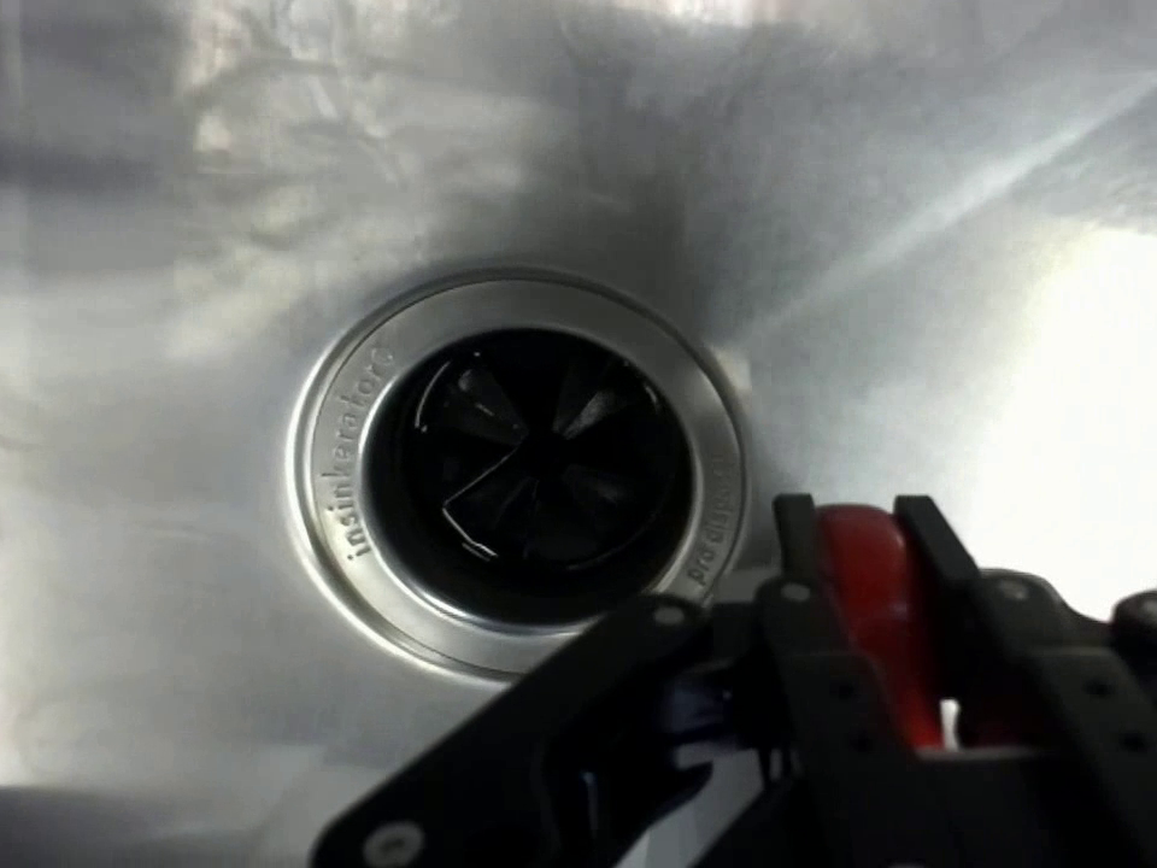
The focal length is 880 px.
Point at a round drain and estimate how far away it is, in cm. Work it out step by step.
Pixel: (526, 486)
Edges: (316, 542), (715, 388)
Size in the image = sqrt((715 - 316)^2 + (542 - 388)^2) = 428 px
Real size ≈ 11.3 cm
Distance from the camera = focal length * real size / size in the image = 880 * 11.3 / 428 = 23.2 cm
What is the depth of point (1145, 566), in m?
0.25
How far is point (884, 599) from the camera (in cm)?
13.9
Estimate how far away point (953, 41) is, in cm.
20.1
